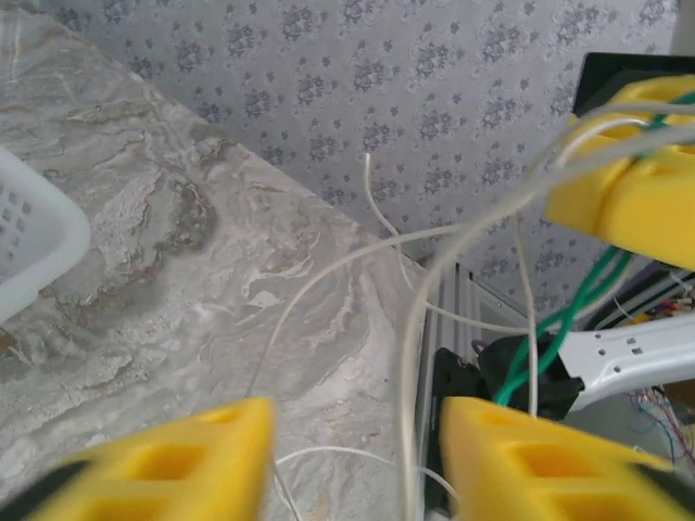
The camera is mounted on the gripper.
I want to know how far the spot at pixel (48, 212) is from the camera.
26.3 cm

What depth does the camera see the spot at pixel (351, 140) at?
64.2 cm

Quick sanity check: the spot at pixel (369, 185) more than 50 cm out from the camera?
yes

The spot at pixel (395, 295) or the spot at pixel (1, 354), farther from camera?
the spot at pixel (395, 295)

Estimate depth: the spot at pixel (131, 217).
41.9 cm

How much distance separates the camera from the spot at pixel (619, 167)?
10.9 cm

Roughly how far is the spot at pixel (131, 217) from the spot at pixel (369, 185) in the actual scene?
36.6 cm

